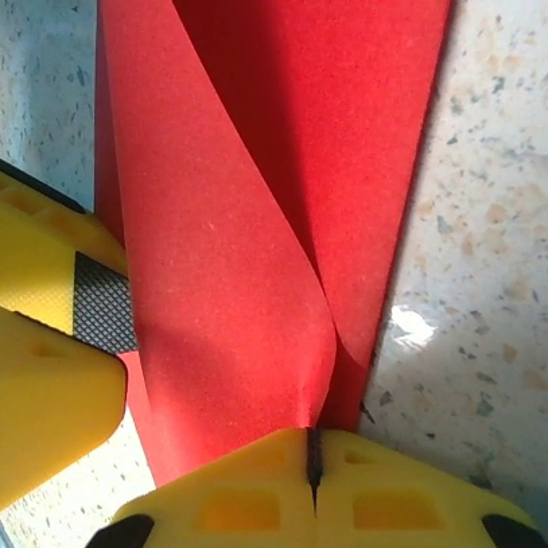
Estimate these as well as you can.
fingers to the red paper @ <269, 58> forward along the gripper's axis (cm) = 2.2
